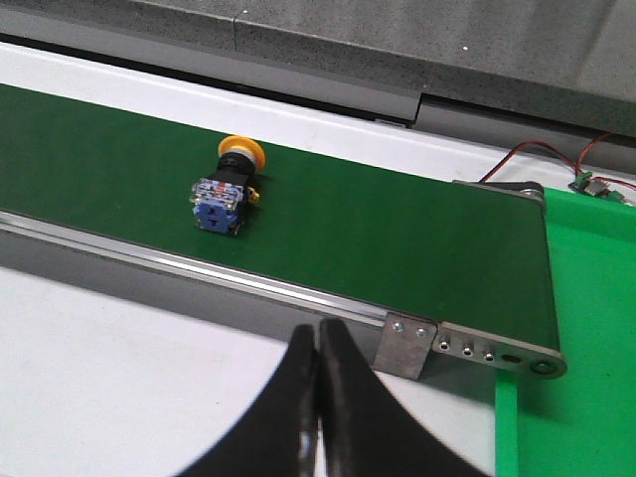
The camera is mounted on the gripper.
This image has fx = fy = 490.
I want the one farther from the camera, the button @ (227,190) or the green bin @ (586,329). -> the green bin
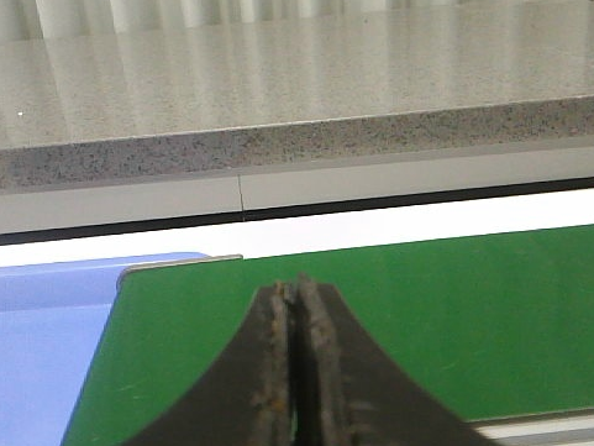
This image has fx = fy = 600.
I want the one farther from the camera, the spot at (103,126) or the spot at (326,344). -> the spot at (103,126)
